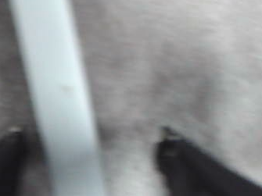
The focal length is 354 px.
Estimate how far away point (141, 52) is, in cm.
14.4
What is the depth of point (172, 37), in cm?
14.6
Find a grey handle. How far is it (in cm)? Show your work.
Pixel: (56, 76)
Edges: (24, 65), (80, 53)
Size in pixels = sqrt((80 - 24)**2 + (65 - 53)**2) = 57 px
Actual size ~ 1.8 cm
Distance = focal length * actual size / size in pixels = 354 * 1.8 / 57 = 11.2 cm
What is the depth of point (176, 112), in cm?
14.2
